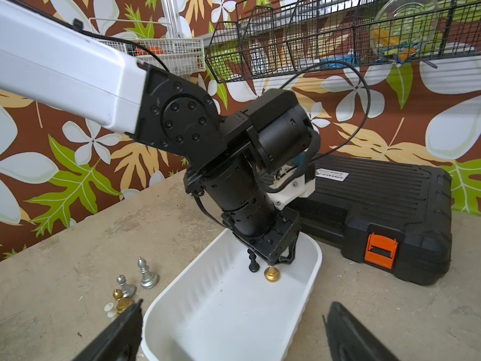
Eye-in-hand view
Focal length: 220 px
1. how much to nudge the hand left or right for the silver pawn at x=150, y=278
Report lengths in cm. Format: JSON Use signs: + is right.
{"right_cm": -14.7}
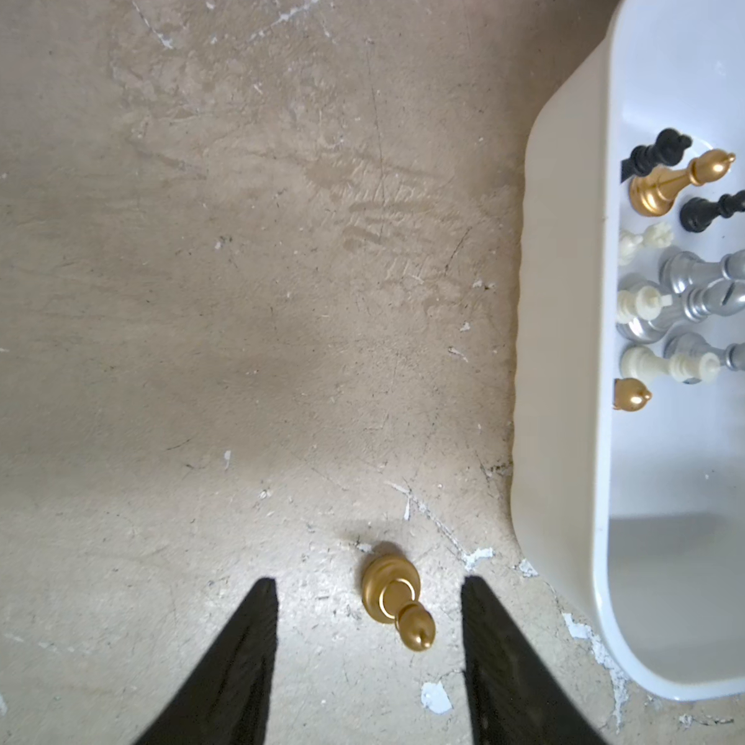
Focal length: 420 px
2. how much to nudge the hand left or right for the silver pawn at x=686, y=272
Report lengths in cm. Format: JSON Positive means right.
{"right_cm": 16.0}
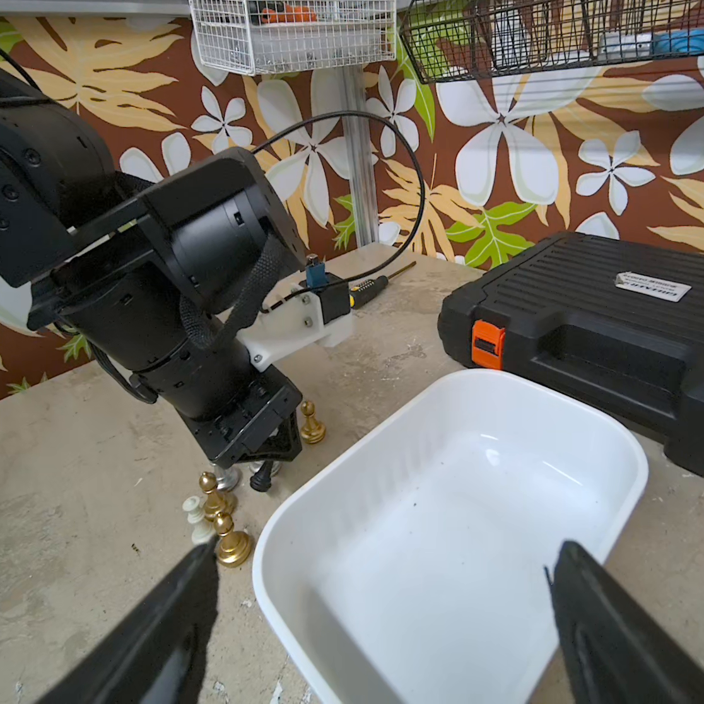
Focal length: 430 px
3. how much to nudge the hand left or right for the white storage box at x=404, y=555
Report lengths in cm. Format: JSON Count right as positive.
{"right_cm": 1.4}
